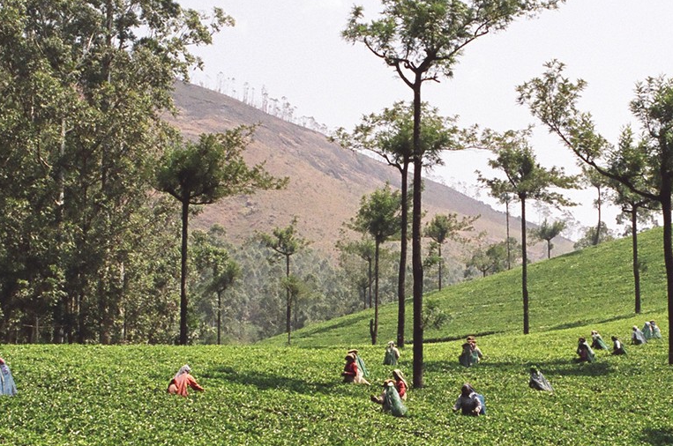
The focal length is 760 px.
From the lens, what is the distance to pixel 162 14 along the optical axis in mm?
61018

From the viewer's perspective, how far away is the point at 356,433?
19.0m

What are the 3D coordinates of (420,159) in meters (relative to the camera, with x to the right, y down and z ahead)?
(3.62, -2.71, 32.08)

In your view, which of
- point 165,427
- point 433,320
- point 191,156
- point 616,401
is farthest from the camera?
point 433,320

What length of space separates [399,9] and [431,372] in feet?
47.6

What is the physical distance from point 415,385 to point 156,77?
39.5 metres

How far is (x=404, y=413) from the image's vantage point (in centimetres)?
2216

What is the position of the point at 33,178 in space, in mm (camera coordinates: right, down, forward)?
(-18414, -2696, 51829)

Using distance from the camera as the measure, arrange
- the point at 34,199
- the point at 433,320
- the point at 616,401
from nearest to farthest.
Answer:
the point at 616,401 < the point at 34,199 < the point at 433,320

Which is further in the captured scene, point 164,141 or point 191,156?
point 164,141

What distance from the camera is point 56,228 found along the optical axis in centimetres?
5346

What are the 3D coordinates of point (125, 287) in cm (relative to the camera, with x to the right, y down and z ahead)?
(-1445, 466, 5700)

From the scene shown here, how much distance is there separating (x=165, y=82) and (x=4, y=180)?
45.9 feet

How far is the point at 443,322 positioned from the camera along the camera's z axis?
6987cm

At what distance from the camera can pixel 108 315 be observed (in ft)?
185

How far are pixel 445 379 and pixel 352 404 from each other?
264 inches

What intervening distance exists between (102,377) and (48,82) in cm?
2883

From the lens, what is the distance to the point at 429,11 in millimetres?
26613

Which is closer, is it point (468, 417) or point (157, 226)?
point (468, 417)

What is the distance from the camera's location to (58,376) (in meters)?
27.4

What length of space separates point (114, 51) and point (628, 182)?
4023 cm

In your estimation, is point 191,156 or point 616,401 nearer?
point 616,401

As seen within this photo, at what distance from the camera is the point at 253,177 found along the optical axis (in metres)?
46.5
